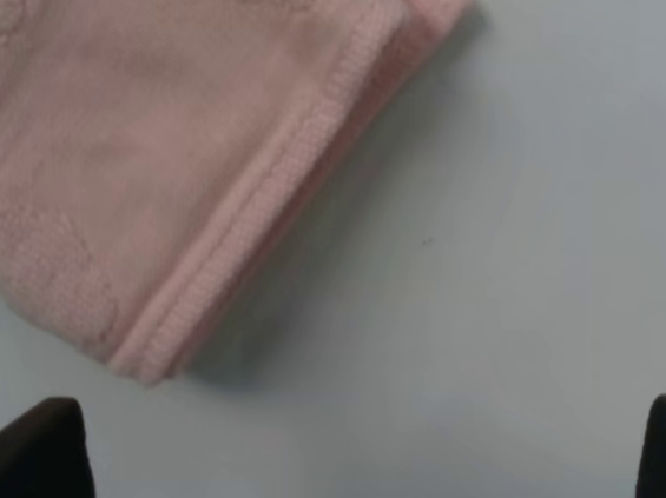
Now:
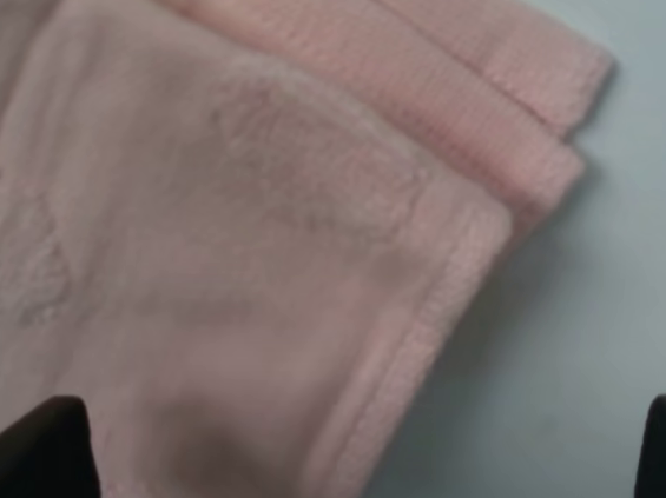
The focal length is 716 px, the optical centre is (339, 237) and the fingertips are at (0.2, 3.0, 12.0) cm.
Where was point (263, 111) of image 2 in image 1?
out of view
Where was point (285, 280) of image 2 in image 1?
[215, 45]
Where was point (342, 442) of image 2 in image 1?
[248, 195]
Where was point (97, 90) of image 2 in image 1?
out of view
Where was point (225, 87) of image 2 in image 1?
out of view
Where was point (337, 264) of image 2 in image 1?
[262, 31]
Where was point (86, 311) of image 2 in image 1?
[35, 45]
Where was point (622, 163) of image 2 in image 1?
[506, 13]
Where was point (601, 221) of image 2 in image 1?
[486, 69]
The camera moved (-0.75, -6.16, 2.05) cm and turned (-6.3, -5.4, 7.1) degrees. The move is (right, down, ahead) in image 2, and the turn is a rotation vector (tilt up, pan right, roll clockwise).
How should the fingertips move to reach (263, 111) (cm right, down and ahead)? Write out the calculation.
Match in image 1: out of view, so can't triangulate
Depth: about 11.6 cm
Right of the camera = (x - centre x) * depth / focal length = (263 - 339) * 11.6 / 716 = -1.2 cm
Down from the camera = (y - centre y) * depth / focal length = (111 - 237) * 11.6 / 716 = -2.0 cm
Offset = (right, down, depth) - fingertips = (-1.2, -2.0, 11.6) - (0.2, 3.0, 12.0) = (-1.4, -5.0, -0.4) cm
Is that point where the fingertips would close? no
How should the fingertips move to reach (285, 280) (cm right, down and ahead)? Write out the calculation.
Match in image 1: (215, 45)
Lens distortion: small
Without the rotation = (215, 45) rotated by (6.3, 5.4, -7.1) degrees = (252, -26)
Disparity in y = -26 - 280 = -306 px
Pixels from centre = -26 - 237 = -263 px
Depth = (focal length * move down - pixels from centre * move ahead) / disparity = (716 * (-6.16) - (-263) * 2.05) / (-306) = (-4410.56 - (-539.15)) / (-306) = -3871.41 / (-306) = 12.7 cm
Right of the camera = (x - centre x) * depth / focal length = (285 - 339) * 12.7 / 716 = -1.0 cm
Down from the camera = (y - centre y) * depth / focal length = (280 - 237) * 12.7 / 716 = 0.8 cm
Offset = (right, down, depth) - fingertips = (-1.0, 0.8, 12.7) - (0.2, 3.0, 12.0) = (-1.2, -2.2, 0.7) cm
Is that point where the fingertips would close? no
